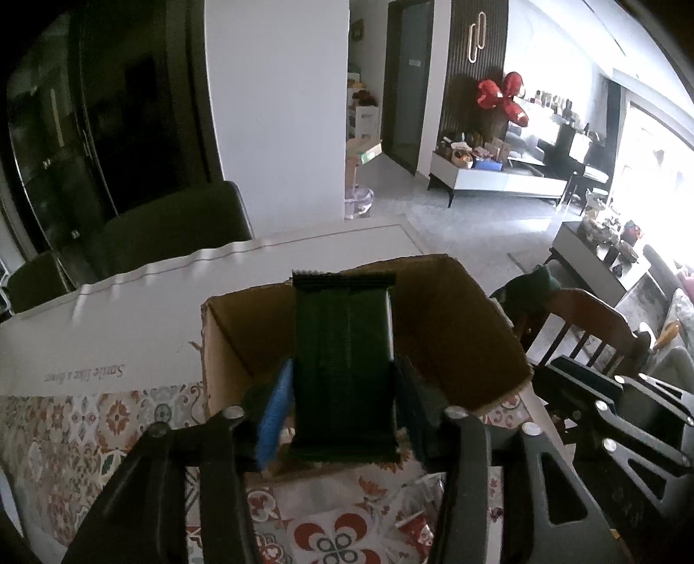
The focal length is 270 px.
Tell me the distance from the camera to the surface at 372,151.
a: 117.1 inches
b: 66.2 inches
b
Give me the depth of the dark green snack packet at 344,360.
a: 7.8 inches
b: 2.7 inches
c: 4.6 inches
c
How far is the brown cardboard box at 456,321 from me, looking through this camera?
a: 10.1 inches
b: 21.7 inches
a
